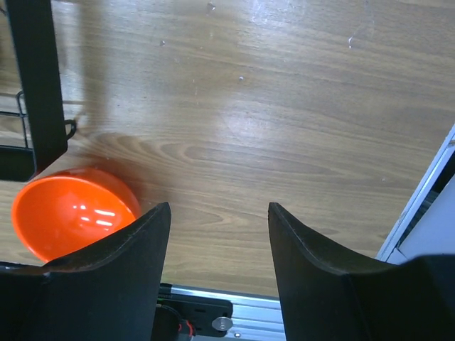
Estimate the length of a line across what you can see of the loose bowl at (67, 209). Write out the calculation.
True size: about 10.3 cm
Opposite edges: (17, 234), (123, 181)
Apparent size = sqrt((123 - 17)^2 + (234 - 181)^2) = 119 px
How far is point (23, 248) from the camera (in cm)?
33.2
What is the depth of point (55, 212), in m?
0.268
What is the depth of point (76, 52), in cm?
23.1
